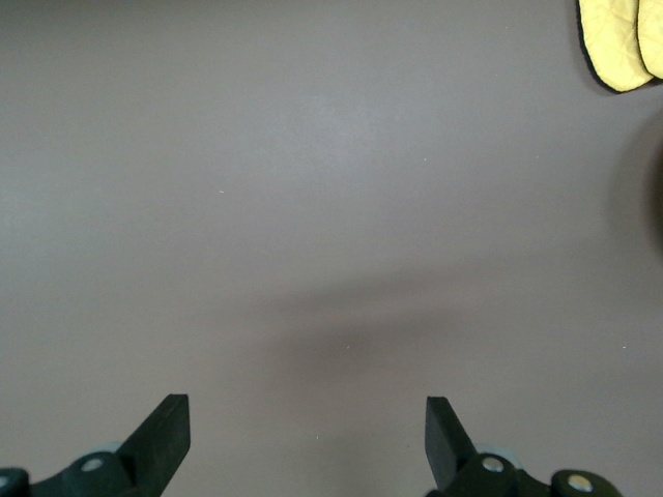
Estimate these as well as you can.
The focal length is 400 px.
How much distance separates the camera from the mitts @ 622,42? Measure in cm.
Around 48.2 cm.
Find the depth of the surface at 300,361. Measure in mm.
Around 583 mm.
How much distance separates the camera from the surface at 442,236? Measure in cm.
Around 54.6 cm.
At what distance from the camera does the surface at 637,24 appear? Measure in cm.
Around 47.6 cm.
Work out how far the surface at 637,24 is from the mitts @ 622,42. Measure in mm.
Around 23 mm.
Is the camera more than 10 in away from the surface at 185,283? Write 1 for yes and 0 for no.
1
